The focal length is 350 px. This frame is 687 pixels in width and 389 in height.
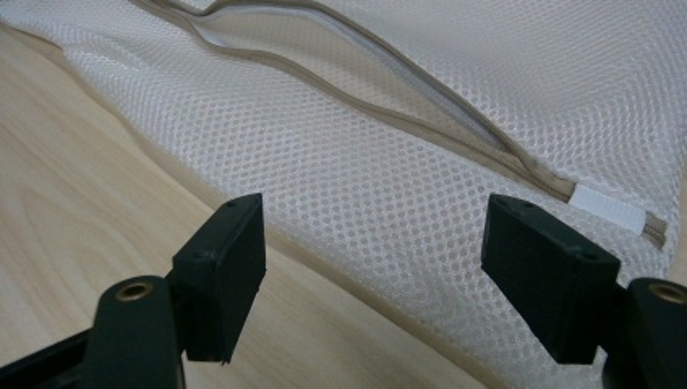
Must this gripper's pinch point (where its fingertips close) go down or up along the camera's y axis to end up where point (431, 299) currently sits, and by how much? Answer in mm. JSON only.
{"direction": "down", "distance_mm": 30}

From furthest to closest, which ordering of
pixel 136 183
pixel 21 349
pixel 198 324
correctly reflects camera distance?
pixel 136 183 > pixel 21 349 > pixel 198 324

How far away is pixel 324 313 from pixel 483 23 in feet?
0.597

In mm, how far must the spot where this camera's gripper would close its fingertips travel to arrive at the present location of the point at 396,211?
29

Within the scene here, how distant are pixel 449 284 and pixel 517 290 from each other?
1.68 inches

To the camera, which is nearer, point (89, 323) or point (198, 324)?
point (198, 324)

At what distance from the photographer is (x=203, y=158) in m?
0.156

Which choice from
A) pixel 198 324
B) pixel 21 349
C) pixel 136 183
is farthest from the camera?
pixel 136 183

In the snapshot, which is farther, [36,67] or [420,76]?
[36,67]

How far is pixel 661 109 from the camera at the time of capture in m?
0.154

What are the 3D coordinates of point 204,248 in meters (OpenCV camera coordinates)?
(-0.027, 0.011, 0.069)

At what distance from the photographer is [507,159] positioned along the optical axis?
0.146m

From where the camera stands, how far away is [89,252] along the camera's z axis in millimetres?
144

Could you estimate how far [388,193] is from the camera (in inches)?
5.64

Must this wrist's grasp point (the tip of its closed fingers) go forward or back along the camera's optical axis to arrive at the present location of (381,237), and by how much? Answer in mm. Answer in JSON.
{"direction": "forward", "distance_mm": 22}

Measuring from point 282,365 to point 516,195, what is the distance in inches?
4.21

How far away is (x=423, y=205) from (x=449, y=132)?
0.038 meters

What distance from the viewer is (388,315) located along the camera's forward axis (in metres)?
0.125

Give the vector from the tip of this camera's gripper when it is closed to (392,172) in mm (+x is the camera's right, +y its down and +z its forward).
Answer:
(12, -16, 36)

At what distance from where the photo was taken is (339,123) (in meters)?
0.164

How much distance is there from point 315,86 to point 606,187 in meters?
0.134

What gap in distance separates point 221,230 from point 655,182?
16.1 cm

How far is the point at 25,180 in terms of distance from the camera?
0.544 feet

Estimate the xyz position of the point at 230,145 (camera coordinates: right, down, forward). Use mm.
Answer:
(-50, -22, 159)

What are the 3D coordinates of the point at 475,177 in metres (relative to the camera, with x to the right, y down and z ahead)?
(0.054, -0.007, 0.143)

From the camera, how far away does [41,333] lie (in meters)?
0.128

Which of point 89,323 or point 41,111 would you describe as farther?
point 41,111
